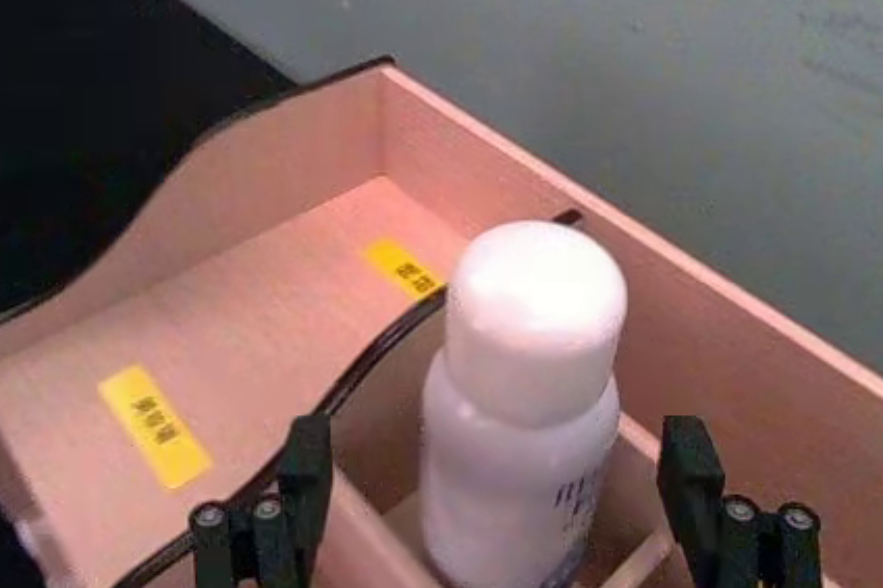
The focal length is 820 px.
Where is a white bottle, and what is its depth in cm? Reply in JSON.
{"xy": [520, 402], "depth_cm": 15.8}
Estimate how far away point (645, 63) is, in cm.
35.0
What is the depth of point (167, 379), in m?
0.268
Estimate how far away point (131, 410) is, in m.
0.258
